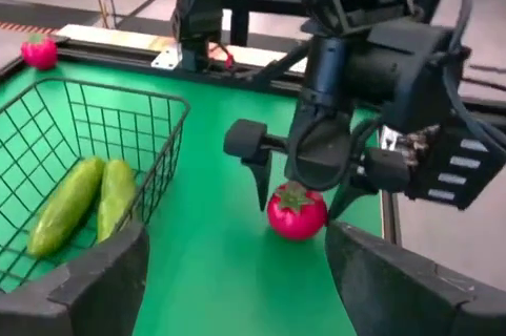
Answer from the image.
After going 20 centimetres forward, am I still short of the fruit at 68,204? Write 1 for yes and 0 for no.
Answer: 1
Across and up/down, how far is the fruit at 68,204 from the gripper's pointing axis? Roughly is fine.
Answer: The gripper should go 7 inches to the left and 5 inches down.
